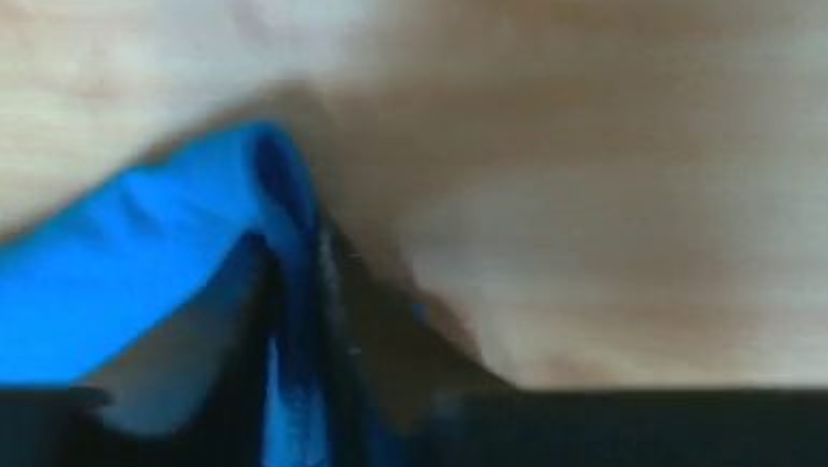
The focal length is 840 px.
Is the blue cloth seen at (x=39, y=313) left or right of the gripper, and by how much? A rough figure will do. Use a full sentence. The left-right offset of the blue cloth seen at (x=39, y=313) with respect to the end effector is 0.06m to the left.
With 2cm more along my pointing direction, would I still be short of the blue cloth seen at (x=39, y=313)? No.
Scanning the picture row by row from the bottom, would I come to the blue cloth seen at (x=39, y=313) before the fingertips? Yes.
